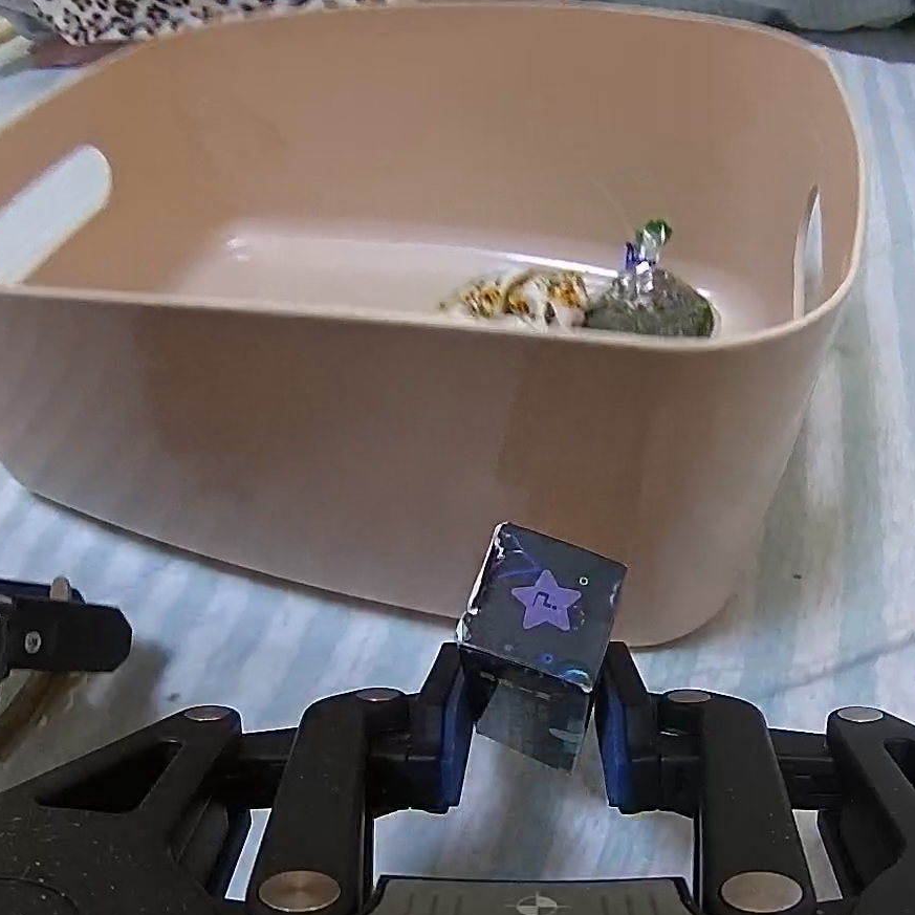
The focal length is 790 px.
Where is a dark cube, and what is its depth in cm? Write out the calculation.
Pixel: (537, 625)
Endpoints: (458, 626), (601, 663)
Size in pixels = √((601 − 458)² + (663 − 626)²) = 148 px
Actual size ≈ 2.0 cm
Distance = focal length × actual size ÷ size in pixels = 790 × 2.0 ÷ 148 = 10.7 cm
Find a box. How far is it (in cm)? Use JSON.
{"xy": [199, 341], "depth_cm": 13.8}
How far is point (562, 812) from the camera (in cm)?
17.5
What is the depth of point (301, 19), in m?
0.28
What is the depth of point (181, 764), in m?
0.08
